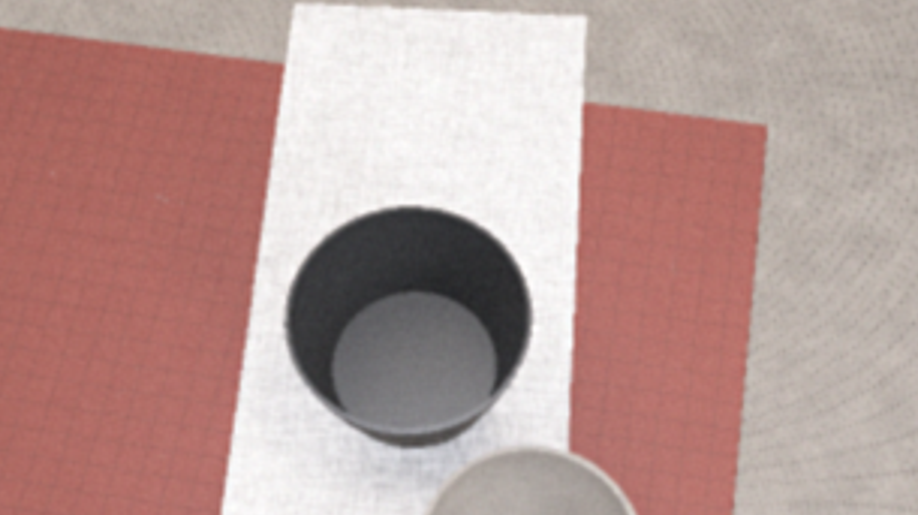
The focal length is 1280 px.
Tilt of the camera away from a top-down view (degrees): 27
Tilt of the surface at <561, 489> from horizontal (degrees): 55
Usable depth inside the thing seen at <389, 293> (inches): 3.7
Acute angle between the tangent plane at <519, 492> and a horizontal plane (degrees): 52
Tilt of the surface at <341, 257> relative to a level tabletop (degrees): 78
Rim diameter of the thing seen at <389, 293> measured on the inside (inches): 6.5
